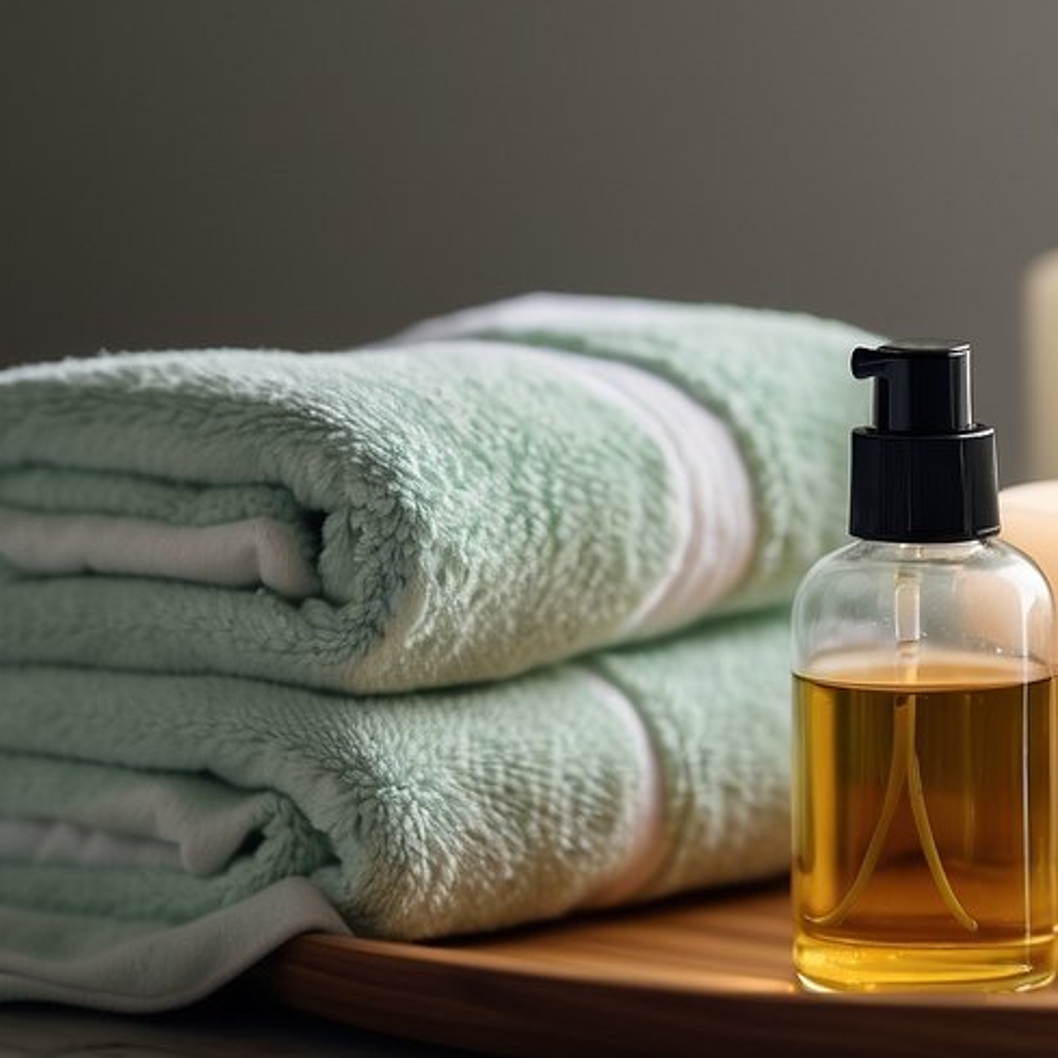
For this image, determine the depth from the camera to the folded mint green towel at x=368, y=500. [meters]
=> 0.87
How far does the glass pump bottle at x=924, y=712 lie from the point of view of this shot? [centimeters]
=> 86
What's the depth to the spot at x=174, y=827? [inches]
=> 35
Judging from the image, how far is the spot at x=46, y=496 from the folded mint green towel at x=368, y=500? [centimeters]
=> 8
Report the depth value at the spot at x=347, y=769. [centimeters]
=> 87
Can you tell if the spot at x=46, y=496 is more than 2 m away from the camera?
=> no
